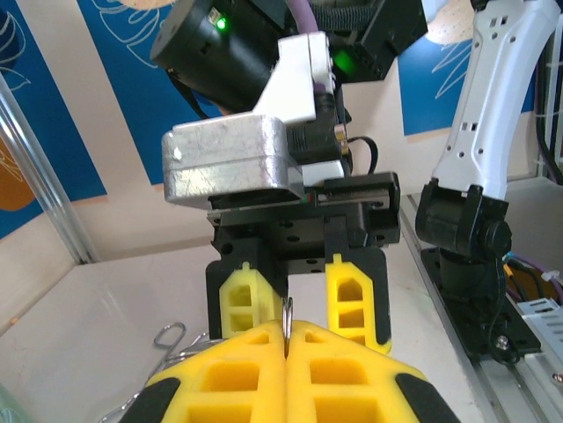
> Determine the additional camera distance of the spot at pixel (447, 181) over the spot at pixel (317, 64). Say it as you would aloud.
Twenty-six centimetres
> Determine the additional camera distance of the spot at pixel (539, 40) over the spot at pixel (303, 15). Say it as you would aloud.
Twenty centimetres
> Give me the depth of the spot at pixel (315, 269). Say it as you would aloud.
Twenty centimetres
> The spot at pixel (223, 268) is how far from the spot at pixel (97, 398)? Say it as you would aloud.
Thirty-eight centimetres
> Need depth of the spot at pixel (223, 268) from the camera. Say it as you would aloud.
Sixteen centimetres
> depth from camera for the spot at pixel (97, 398)
Say it as you would aloud.
Forty-two centimetres
> Checking: how far is the spot at pixel (539, 40) from the spot at pixel (315, 269)? Say it as you would aloud.
Thirty-two centimetres
